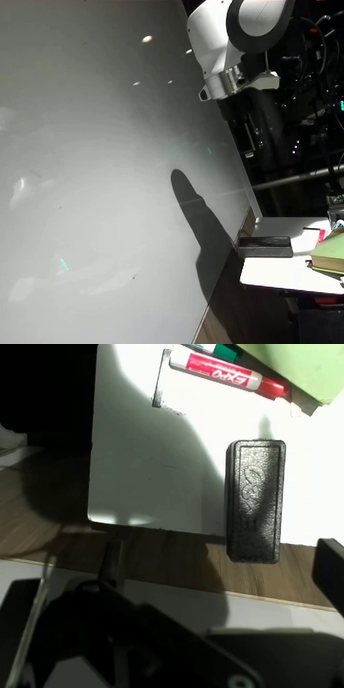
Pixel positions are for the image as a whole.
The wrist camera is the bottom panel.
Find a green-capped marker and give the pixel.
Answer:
(225, 352)

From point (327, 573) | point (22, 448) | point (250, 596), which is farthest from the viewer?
point (22, 448)

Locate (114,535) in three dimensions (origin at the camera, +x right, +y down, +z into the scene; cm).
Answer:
(-12.7, 4.4, 76.8)

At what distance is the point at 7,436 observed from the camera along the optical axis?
1.480 metres

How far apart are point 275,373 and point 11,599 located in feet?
1.139

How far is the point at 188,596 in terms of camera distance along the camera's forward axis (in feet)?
1.929

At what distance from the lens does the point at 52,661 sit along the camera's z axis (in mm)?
111

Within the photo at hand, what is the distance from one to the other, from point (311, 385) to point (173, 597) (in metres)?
0.374

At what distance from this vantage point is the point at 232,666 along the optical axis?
0.072 metres

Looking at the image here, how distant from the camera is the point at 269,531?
14.41 inches

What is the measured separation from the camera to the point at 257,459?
1.182 feet

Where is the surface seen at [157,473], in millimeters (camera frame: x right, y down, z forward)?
(-17, -48, 392)

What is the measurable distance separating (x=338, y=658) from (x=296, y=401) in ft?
1.101

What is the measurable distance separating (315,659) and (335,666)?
0.034 feet

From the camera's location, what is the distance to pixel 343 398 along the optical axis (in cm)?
36.1

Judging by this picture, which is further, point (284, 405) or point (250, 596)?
point (250, 596)

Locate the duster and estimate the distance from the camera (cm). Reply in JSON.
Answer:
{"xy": [256, 502], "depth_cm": 36.5}

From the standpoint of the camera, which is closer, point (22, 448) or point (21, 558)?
point (21, 558)

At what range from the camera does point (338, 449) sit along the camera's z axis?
0.373 m
